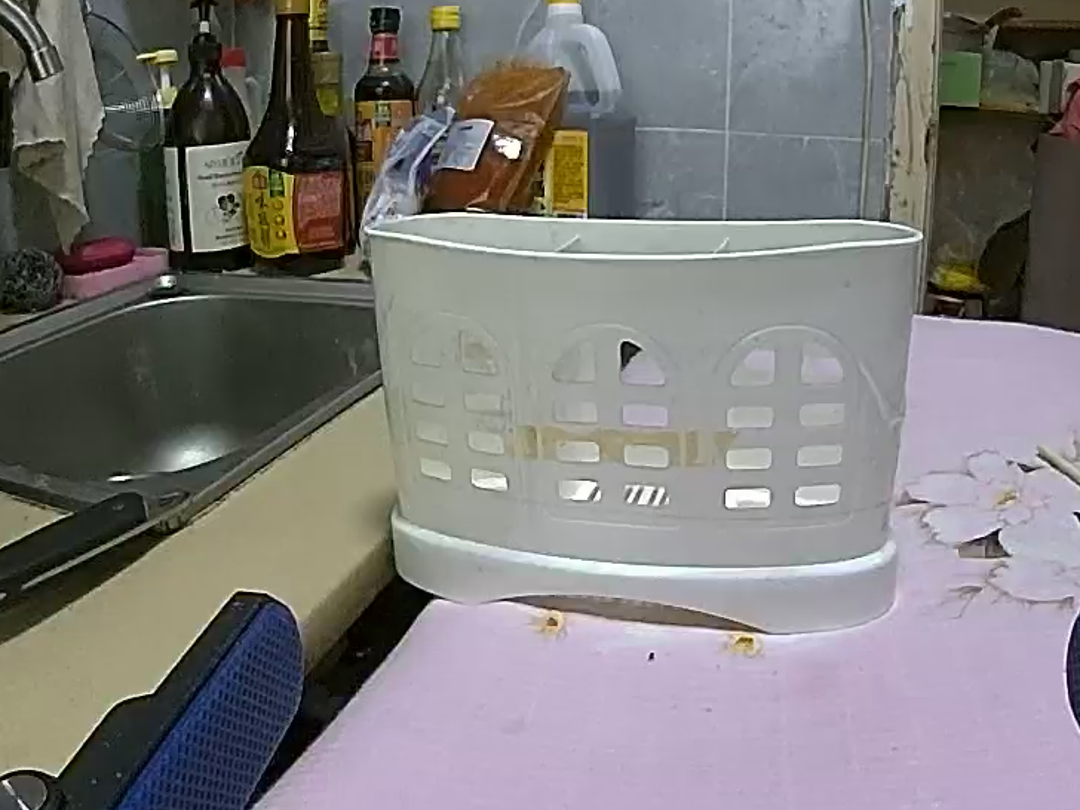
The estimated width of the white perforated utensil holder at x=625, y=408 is 0.173 m.
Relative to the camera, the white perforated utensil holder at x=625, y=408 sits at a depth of 0.277 m.
